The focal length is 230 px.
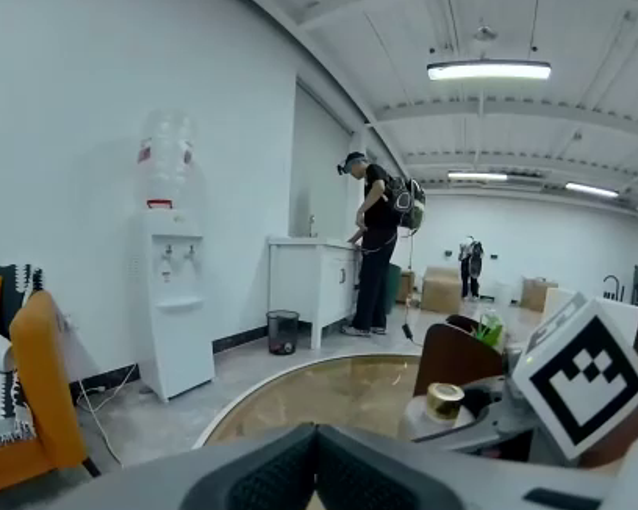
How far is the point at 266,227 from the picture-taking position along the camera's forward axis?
193.3cm

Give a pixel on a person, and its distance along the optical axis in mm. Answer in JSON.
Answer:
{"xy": [374, 244], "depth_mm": 1957}

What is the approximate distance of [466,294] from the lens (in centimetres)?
491.6

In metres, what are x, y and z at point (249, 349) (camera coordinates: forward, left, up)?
(1.636, 0.531, -0.701)

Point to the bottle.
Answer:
(444, 401)

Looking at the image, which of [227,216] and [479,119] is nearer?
[227,216]

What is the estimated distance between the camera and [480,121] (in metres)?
3.264

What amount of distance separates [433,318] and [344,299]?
1.708 meters

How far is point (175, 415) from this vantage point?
2.593 feet

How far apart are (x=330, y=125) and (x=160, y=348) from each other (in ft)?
10.506

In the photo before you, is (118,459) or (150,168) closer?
(118,459)

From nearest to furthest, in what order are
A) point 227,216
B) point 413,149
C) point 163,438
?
point 163,438 → point 227,216 → point 413,149

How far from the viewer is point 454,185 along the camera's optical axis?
5.349 m

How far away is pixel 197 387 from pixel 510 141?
18.432 ft

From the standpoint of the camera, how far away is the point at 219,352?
1.524 metres

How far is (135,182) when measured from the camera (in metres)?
1.063

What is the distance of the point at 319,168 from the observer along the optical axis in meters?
2.883

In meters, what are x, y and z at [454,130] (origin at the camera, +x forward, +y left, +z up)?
(3.752, -2.307, 2.253)

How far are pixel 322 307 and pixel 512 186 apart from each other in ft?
18.717
